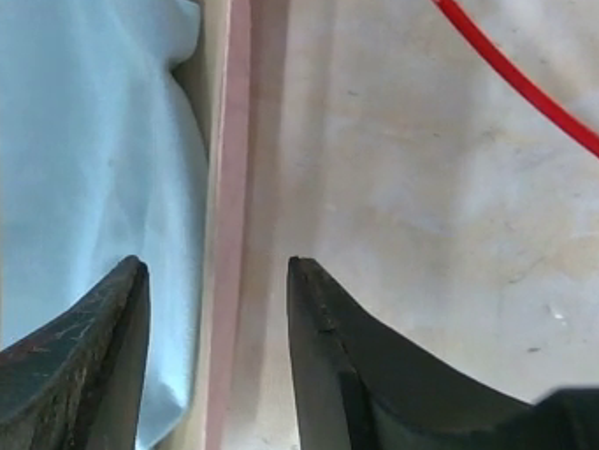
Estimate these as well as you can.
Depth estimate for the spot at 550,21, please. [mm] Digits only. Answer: 149
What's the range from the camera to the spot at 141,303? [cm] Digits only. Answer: 13.1
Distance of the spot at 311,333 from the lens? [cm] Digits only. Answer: 10.8
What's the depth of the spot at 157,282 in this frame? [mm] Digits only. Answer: 165
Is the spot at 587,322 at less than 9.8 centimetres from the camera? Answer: no
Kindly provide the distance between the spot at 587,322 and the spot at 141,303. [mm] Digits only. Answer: 101
